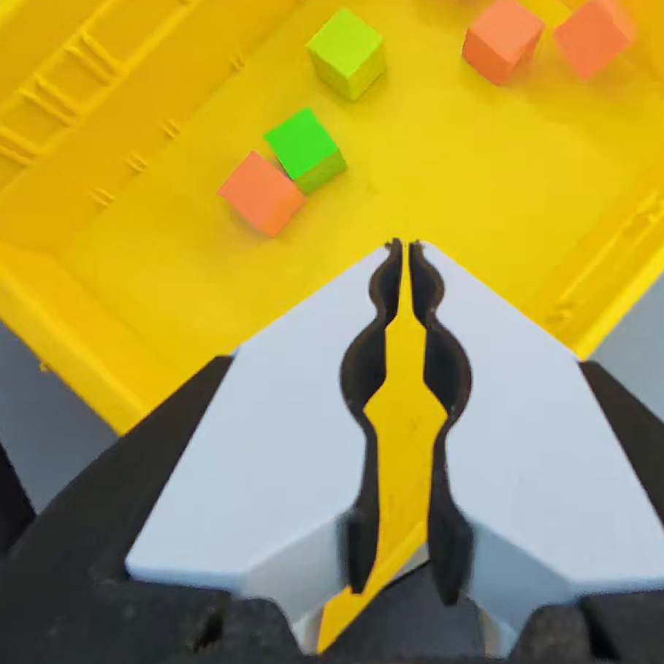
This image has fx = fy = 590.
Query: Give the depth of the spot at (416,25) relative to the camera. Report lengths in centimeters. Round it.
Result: 28 centimeters from the camera.
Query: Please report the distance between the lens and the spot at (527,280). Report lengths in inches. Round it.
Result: Around 11 inches.
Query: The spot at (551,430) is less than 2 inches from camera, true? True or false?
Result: False.
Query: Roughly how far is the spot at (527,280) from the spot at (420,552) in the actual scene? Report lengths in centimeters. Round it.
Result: They're about 14 centimeters apart.
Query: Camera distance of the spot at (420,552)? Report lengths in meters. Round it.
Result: The camera is 0.27 meters from the spot at (420,552).
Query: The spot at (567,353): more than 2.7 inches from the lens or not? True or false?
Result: True.
